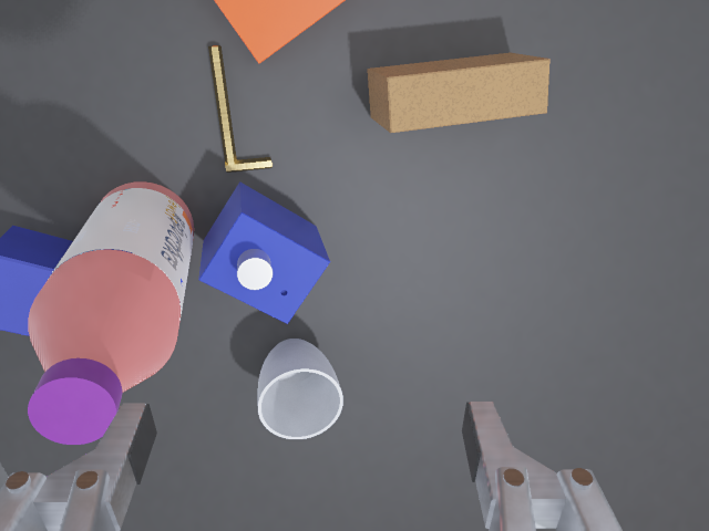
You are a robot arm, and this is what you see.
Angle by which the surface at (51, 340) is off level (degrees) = 64 degrees
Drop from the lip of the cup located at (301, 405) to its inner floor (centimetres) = 5 cm
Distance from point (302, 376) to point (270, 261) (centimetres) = 14 cm
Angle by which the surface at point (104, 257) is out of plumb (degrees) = 0 degrees
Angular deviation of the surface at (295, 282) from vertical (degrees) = 90 degrees
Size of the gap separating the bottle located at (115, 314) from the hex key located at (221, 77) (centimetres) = 4 cm
